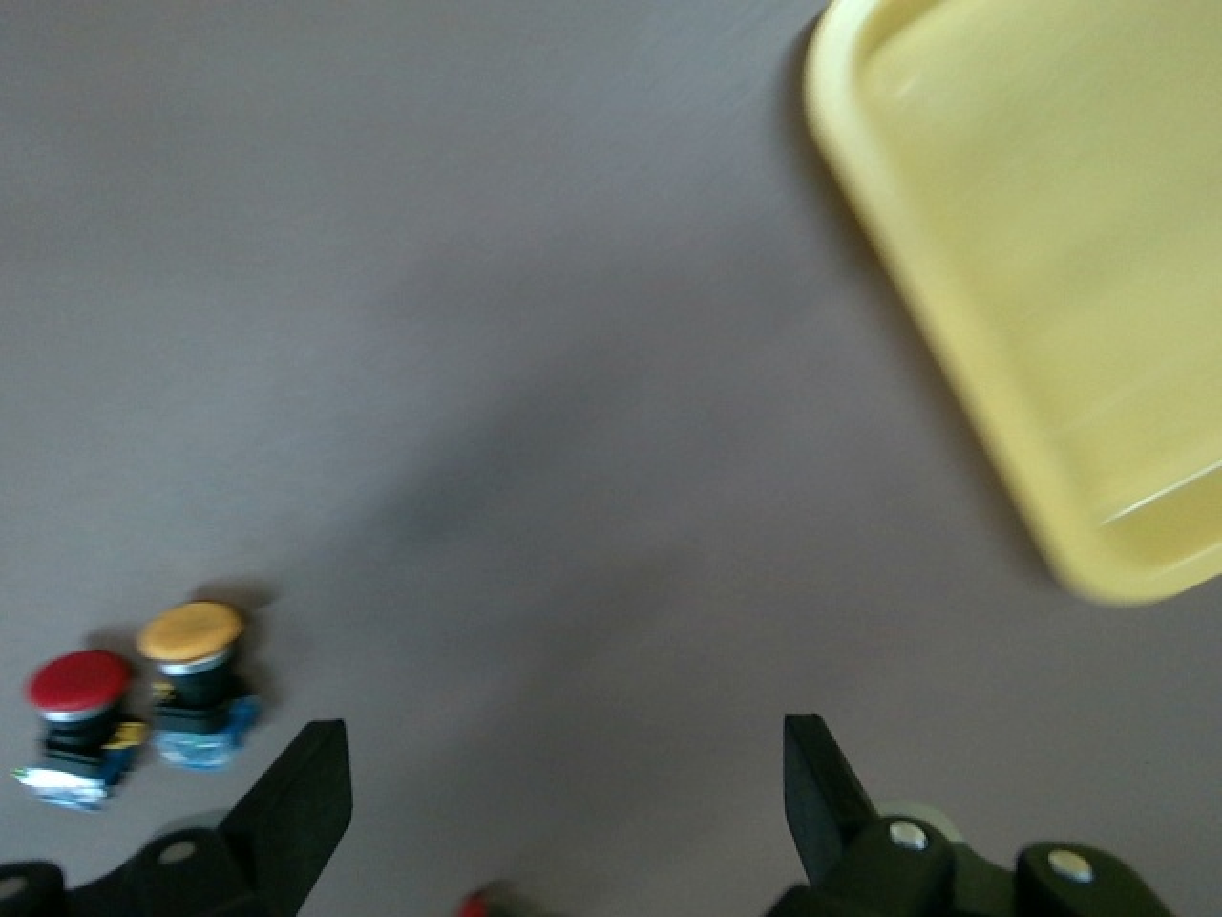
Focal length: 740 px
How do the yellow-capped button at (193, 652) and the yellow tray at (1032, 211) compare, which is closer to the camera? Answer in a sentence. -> That's the yellow tray.
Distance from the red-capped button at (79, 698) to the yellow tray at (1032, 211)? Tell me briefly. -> 18.3 inches
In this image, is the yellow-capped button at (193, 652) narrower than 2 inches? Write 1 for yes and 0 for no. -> 1
